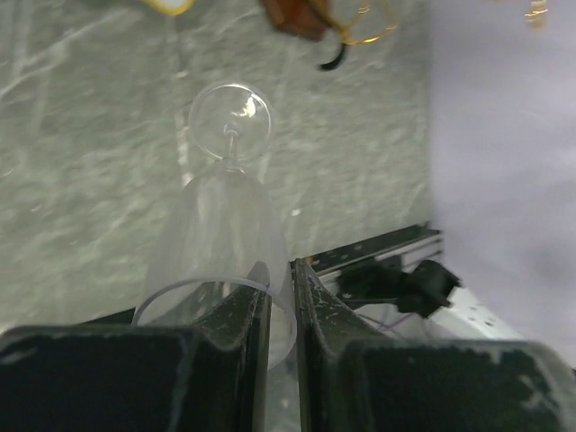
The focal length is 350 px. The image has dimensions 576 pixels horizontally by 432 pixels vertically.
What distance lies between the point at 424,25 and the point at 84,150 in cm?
73.2

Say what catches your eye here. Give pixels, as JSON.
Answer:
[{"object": "clear wine glass", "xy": [225, 216]}]

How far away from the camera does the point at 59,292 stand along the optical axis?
335 millimetres

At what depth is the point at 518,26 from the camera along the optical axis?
2.223ft

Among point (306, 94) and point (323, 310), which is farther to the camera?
point (306, 94)

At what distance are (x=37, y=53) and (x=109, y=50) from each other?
62mm

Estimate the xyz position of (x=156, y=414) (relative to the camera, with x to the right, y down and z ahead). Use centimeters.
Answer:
(-1.1, 1.7, 3.0)

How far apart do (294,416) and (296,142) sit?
0.44m

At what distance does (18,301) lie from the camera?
314 millimetres

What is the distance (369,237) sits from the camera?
0.67 m

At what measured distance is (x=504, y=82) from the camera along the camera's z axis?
0.71m

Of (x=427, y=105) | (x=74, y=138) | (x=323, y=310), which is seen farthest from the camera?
(x=427, y=105)

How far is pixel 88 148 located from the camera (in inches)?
13.51

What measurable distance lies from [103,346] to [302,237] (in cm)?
51.6

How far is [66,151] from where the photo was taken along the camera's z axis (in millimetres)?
331

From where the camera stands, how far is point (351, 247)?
25.05 inches

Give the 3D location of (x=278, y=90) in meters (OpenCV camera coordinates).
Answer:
(-0.012, -0.180, 0.496)

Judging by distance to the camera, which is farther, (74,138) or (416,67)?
(416,67)
